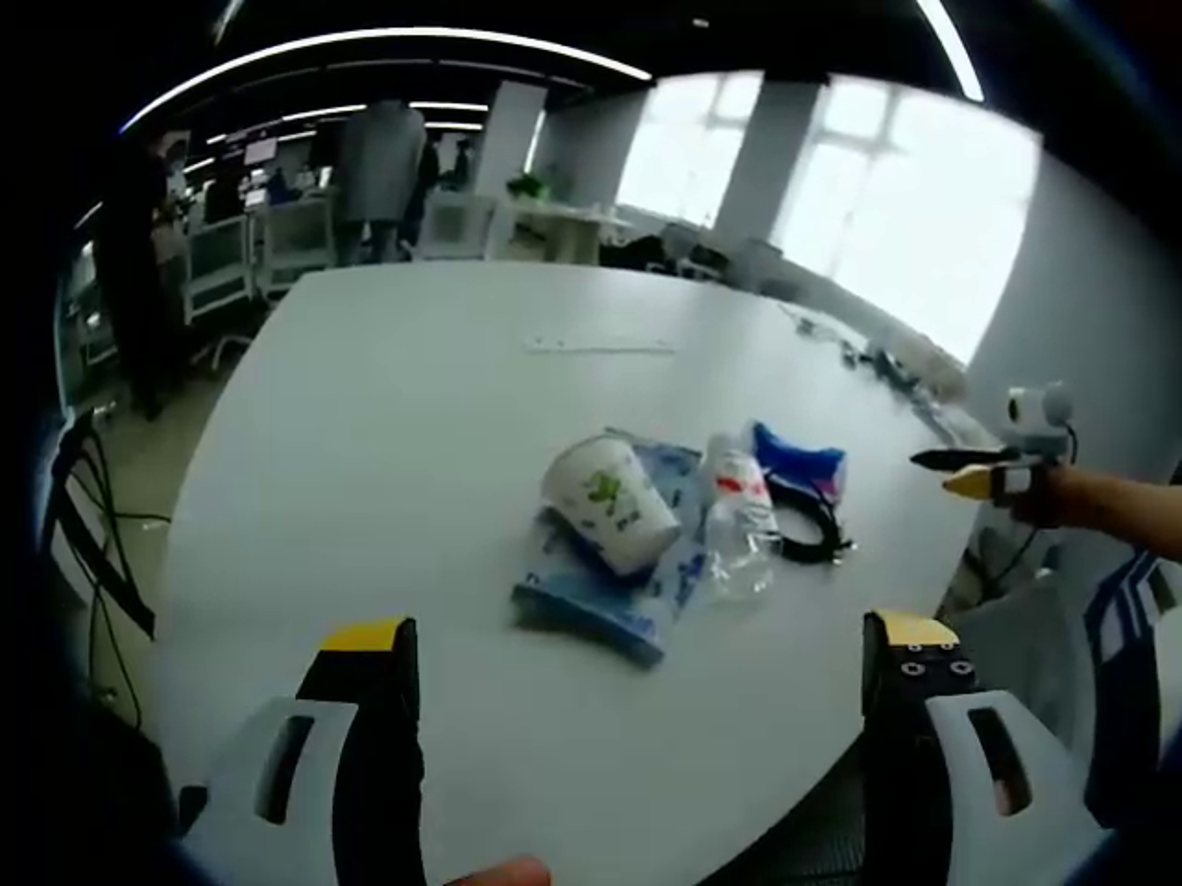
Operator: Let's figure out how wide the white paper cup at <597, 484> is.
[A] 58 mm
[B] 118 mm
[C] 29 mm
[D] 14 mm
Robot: [A]
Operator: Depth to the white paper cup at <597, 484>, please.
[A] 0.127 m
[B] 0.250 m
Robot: [B]
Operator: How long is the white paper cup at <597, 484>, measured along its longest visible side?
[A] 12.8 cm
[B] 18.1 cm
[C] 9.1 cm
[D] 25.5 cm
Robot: [C]
